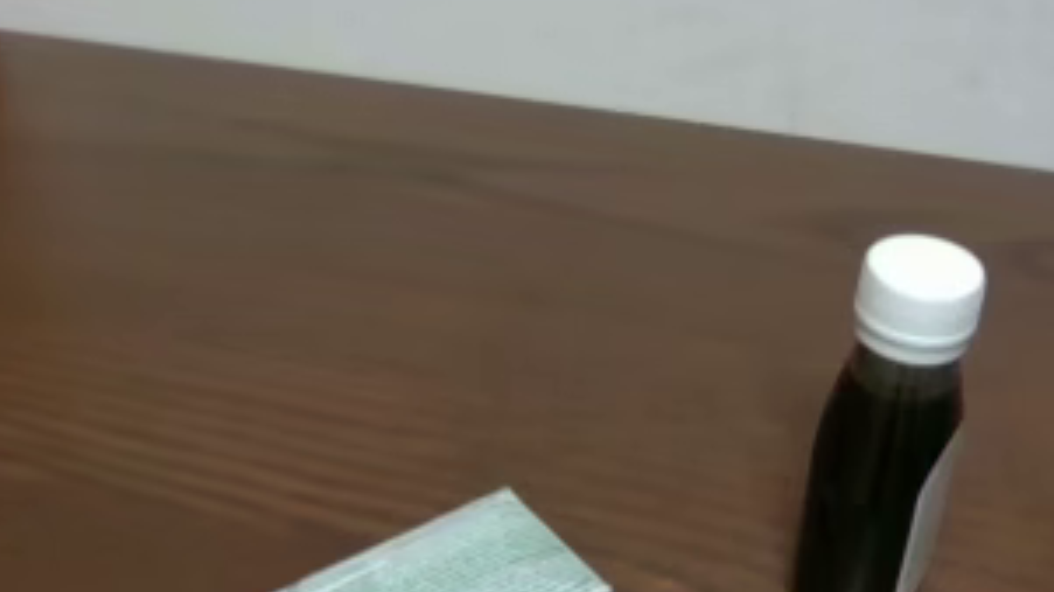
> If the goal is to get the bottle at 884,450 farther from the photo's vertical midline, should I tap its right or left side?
Left.
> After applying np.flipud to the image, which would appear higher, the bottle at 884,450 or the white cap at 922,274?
The bottle.
